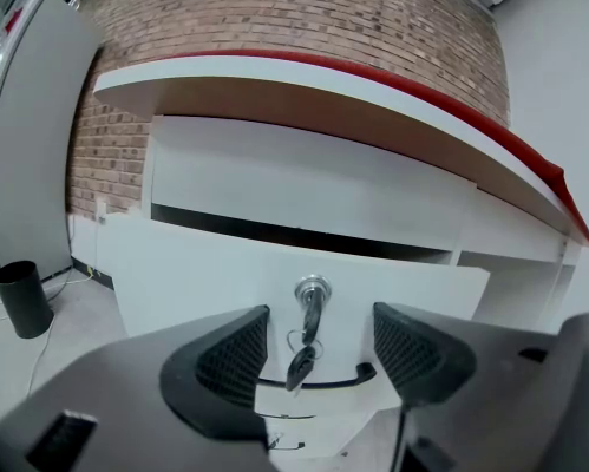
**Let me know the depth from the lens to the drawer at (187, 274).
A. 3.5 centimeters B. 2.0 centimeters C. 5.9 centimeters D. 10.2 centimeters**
D.

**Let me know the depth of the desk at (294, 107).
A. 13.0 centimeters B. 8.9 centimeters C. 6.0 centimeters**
B.

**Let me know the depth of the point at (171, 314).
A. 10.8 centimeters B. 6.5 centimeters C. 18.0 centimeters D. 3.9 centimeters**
A.

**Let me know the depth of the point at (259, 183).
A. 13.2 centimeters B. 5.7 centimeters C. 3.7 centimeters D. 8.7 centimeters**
A.

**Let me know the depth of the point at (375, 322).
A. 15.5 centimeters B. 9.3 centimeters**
B.

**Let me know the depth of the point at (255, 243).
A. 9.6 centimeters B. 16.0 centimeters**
A.

